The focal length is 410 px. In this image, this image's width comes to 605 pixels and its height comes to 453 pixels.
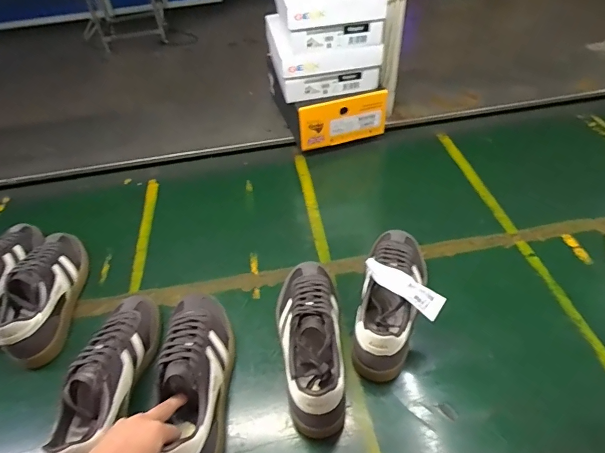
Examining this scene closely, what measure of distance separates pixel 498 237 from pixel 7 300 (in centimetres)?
83.4

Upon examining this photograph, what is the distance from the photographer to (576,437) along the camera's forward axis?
1.631ft

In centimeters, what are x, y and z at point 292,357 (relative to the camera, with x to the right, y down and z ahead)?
(-1.4, 17.4, 53.8)

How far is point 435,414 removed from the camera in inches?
21.16

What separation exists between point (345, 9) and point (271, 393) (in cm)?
67.6

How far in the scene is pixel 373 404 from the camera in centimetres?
55.3

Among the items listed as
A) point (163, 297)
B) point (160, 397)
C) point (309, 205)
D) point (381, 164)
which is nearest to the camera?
point (160, 397)

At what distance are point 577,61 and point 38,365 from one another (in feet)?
4.761

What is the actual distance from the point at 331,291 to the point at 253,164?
45.5cm

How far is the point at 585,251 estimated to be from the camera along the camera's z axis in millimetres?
712

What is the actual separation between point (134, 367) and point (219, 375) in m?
0.129

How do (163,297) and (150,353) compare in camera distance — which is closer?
(150,353)

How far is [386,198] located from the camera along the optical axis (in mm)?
1115

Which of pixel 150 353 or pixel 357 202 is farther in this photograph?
pixel 357 202

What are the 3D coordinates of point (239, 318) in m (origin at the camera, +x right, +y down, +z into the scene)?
(-0.104, 0.151, 0.661)

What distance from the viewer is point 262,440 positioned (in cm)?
52.4

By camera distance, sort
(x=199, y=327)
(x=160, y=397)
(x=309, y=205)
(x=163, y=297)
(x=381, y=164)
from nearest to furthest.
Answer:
(x=160, y=397)
(x=199, y=327)
(x=163, y=297)
(x=309, y=205)
(x=381, y=164)

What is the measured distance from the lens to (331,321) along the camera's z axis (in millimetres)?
553

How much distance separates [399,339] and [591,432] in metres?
0.246

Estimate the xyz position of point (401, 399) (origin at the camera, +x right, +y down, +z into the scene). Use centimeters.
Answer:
(13.5, 23.8, 55.7)

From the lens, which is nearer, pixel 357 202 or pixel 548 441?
pixel 548 441

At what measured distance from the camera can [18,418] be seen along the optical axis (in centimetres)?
58.0

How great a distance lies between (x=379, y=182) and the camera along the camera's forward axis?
108.2cm
